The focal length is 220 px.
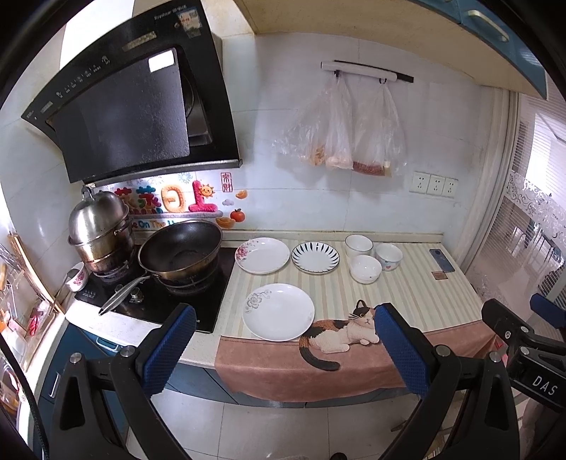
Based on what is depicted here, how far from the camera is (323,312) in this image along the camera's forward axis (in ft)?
2.033

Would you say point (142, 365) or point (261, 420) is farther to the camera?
point (261, 420)

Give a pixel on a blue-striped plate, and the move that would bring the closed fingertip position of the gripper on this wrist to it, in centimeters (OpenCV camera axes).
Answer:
(314,257), offset (11.7, 3.1, 69.9)

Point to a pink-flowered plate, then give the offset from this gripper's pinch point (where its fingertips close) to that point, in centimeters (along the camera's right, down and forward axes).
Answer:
(263, 255), offset (-8.3, 2.3, 71.0)

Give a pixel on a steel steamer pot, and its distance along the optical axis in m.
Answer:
(99, 230), 0.551 m

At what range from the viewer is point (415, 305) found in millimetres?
612

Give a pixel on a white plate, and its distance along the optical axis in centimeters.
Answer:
[279,311], 62.2 centimeters

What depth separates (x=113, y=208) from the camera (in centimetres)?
61.7

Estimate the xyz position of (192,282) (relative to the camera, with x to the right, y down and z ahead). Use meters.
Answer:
(-0.291, 0.134, 0.639)

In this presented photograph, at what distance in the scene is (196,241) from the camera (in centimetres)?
75.4

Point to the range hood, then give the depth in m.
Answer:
(134, 117), 0.419 m

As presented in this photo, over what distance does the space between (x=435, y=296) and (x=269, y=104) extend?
0.882 m

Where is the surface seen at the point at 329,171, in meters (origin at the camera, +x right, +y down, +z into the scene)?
(0.165, -0.250, 0.747)

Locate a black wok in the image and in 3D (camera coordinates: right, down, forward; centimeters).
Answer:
[180, 251], at (-38.4, 4.1, 73.9)

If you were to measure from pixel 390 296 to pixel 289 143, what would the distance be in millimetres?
597

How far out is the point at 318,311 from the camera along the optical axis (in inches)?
24.50

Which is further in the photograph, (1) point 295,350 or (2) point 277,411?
(2) point 277,411

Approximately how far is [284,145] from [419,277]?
686 mm

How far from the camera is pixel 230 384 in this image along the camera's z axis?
522mm

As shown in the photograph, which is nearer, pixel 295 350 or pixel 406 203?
pixel 295 350

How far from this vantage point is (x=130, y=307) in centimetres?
59.1

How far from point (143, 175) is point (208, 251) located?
1.285 feet

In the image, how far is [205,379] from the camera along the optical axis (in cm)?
58.5
